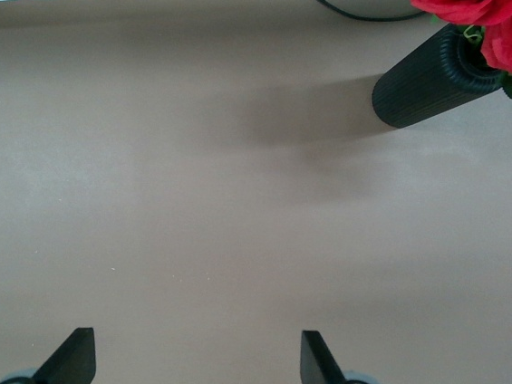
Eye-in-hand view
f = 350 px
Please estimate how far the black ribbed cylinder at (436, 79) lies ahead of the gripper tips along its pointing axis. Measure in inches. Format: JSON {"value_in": 10.7}
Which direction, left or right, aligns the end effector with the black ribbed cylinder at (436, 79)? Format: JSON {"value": "right"}
